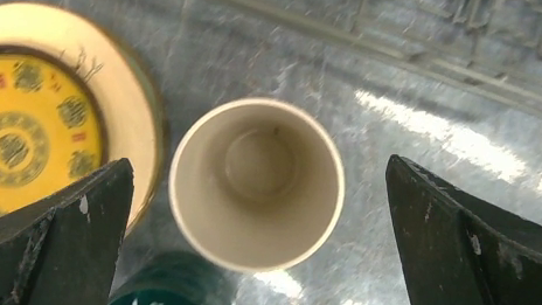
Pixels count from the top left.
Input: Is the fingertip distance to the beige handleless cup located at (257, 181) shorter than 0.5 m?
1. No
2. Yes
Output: 2
